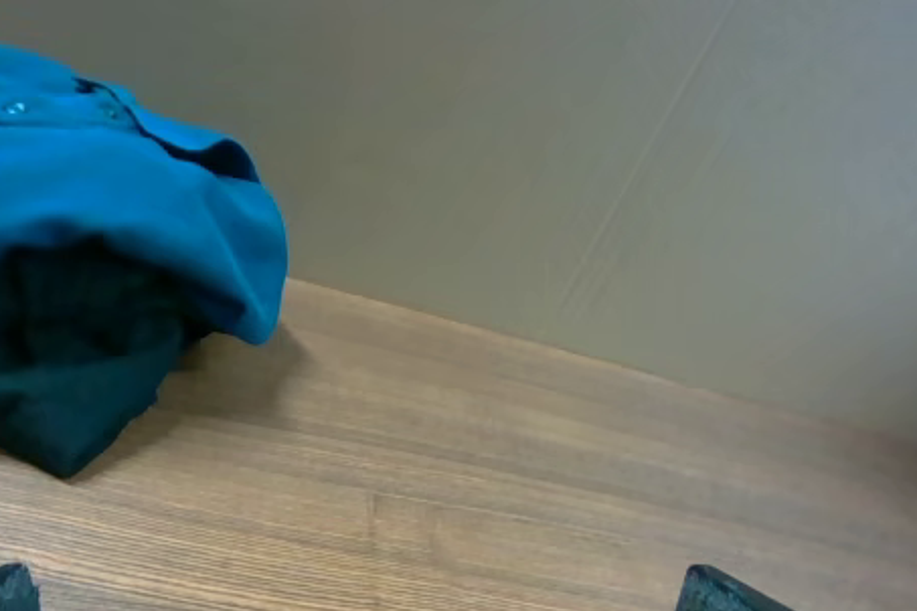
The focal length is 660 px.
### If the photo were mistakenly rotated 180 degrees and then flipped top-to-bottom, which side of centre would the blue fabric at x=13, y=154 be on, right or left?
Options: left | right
right

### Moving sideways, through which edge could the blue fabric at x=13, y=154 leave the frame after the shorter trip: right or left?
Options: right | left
left

